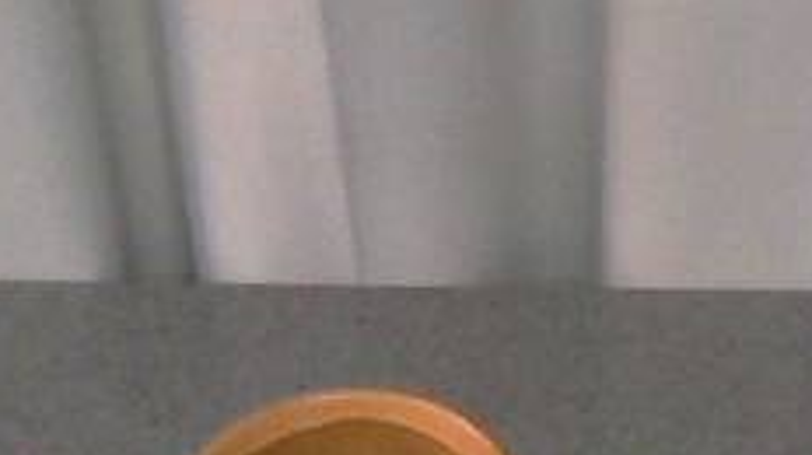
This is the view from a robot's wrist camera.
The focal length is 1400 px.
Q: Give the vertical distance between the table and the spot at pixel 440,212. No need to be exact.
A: approx. 0.03 meters
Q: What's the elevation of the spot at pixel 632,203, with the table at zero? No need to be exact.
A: approx. 0.04 meters
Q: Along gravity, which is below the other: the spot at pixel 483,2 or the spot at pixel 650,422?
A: the spot at pixel 650,422
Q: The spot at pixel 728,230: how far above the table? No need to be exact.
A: approx. 0.03 meters
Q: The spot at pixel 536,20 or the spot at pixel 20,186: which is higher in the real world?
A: the spot at pixel 536,20
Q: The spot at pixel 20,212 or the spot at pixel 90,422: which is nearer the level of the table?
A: the spot at pixel 90,422
